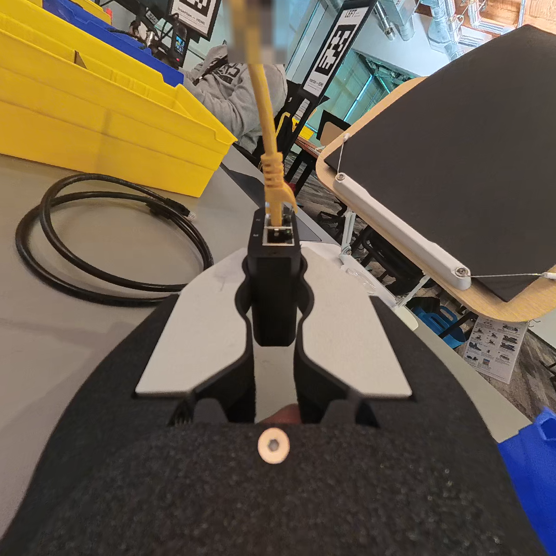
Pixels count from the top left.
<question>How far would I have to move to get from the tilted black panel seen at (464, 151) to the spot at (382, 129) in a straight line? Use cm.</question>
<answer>11.3</answer>
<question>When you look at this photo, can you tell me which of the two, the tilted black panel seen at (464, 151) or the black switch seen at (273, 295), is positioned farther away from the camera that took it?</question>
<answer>tilted black panel</answer>
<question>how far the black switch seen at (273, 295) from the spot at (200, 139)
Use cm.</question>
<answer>28.3</answer>
